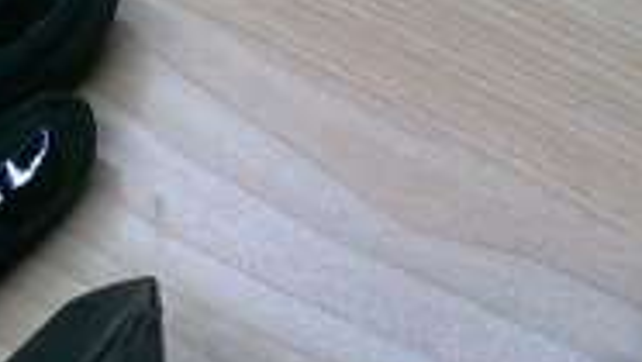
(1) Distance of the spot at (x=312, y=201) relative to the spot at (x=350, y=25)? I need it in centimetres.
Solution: 4.2 cm
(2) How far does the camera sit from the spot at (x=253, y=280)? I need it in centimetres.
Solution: 11.7 cm
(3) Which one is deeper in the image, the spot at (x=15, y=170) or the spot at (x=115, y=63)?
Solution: The spot at (x=115, y=63)
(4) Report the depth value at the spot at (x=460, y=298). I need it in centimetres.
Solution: 11.4 cm
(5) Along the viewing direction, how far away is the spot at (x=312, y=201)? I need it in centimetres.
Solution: 12.6 cm
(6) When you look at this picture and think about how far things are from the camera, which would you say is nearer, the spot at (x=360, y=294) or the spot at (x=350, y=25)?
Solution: The spot at (x=360, y=294)
